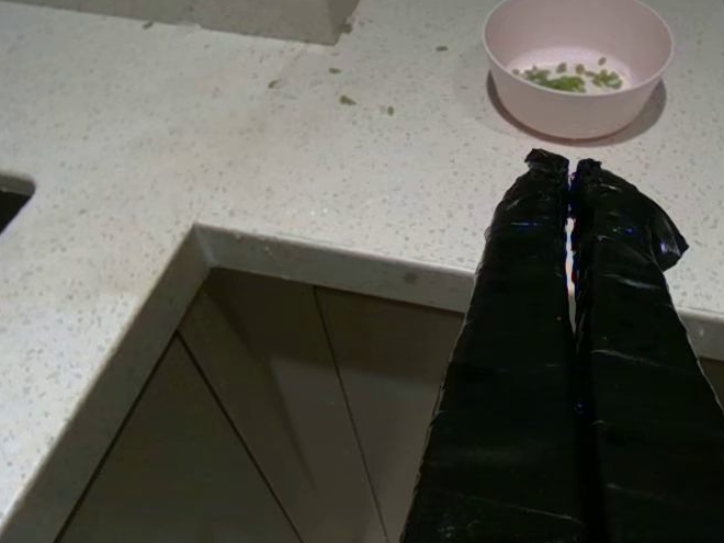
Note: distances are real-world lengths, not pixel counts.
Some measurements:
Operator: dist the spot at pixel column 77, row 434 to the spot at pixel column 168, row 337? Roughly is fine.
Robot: 7 cm.
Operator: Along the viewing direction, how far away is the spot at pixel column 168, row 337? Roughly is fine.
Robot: 42 cm.
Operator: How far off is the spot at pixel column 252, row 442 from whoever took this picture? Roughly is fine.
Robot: 61 cm.
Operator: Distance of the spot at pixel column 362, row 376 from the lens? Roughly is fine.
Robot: 55 cm.
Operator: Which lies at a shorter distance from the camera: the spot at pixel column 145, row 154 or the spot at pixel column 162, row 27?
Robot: The spot at pixel column 145, row 154.
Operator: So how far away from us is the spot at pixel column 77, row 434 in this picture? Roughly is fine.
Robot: 36 cm.
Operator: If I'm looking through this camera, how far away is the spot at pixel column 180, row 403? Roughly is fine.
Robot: 48 cm.
